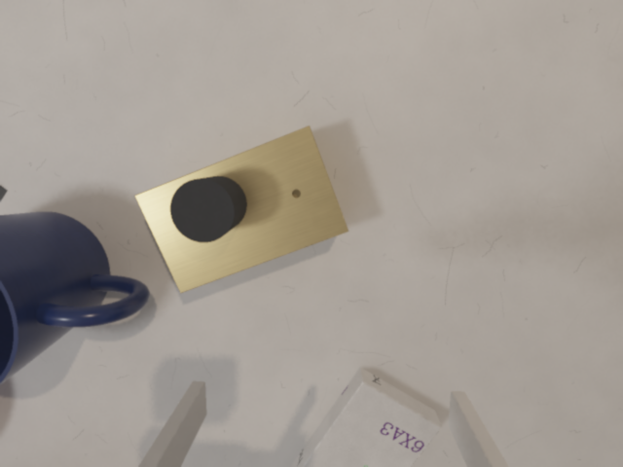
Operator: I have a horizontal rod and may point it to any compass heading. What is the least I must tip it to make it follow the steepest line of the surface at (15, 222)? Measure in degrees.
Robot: About 87°
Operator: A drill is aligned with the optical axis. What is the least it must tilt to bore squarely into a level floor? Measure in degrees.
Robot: About 11°
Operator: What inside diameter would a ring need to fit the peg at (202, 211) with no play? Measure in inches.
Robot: About 1.2 inches
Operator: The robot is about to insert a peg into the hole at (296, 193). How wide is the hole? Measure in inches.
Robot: About 0.2 inches
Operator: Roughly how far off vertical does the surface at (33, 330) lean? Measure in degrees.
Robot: About 2°
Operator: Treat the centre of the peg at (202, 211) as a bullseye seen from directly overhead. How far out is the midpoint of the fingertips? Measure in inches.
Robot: About 2.8 inches
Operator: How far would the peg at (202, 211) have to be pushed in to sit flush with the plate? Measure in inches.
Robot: About 1.2 inches
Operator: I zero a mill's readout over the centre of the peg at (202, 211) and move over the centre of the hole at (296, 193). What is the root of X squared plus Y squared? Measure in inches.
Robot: About 1.6 inches
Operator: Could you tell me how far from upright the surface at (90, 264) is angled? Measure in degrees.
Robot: About 4°
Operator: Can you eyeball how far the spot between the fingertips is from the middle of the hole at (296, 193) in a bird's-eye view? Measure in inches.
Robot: About 2.0 inches
